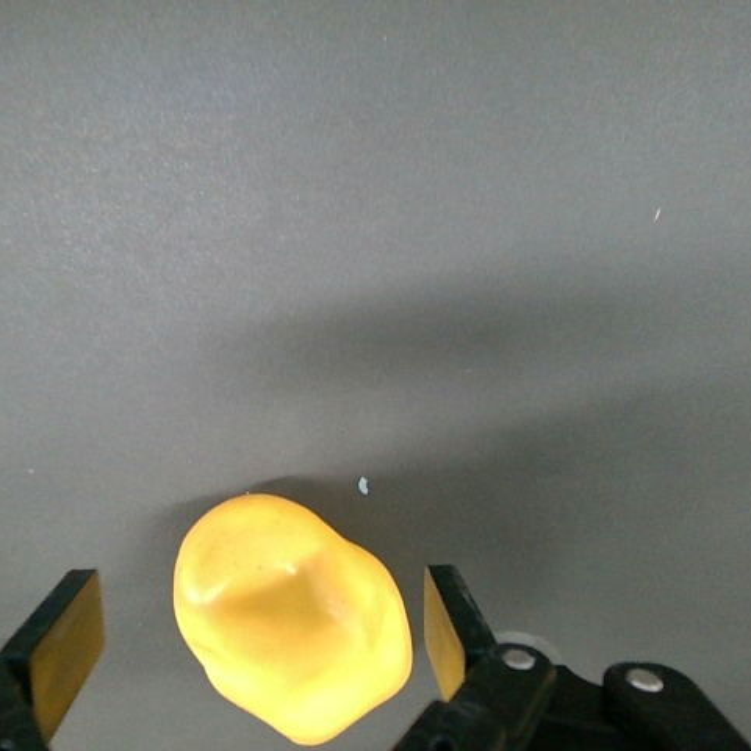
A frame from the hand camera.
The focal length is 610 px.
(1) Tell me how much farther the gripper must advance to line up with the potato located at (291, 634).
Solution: 2.5 cm or so.
